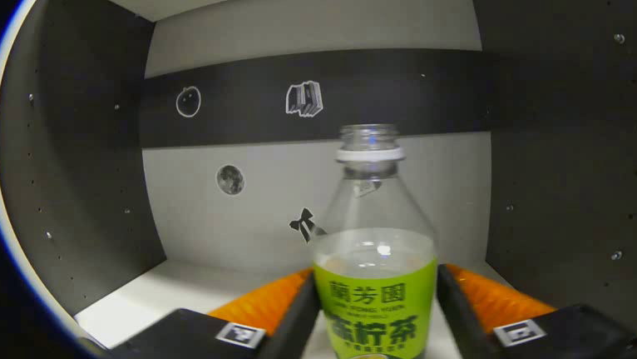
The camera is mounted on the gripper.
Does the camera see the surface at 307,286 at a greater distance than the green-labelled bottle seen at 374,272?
yep

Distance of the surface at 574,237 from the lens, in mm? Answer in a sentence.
From where the picture was taken, the surface at 574,237 is about 131 mm away.

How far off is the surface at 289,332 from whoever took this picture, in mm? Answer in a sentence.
Measured from the camera, the surface at 289,332 is 92 mm away.

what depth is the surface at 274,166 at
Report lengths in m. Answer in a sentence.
The camera is separated from the surface at 274,166 by 0.316 m.

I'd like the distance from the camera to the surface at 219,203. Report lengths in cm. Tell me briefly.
The surface at 219,203 is at a depth of 33.8 cm.

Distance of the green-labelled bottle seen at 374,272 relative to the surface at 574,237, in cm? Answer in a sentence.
The 3D distance between the surface at 574,237 and the green-labelled bottle seen at 374,272 comes to 17.3 cm.

